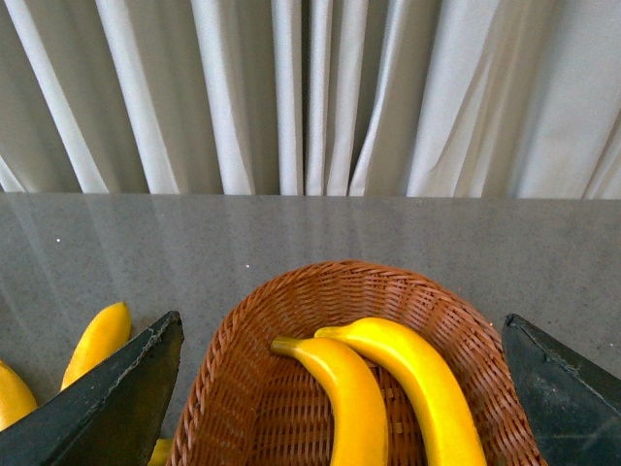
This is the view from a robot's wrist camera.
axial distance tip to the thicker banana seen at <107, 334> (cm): 19.2
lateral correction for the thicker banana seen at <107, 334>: left
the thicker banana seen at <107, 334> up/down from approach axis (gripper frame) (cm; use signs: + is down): 19.3
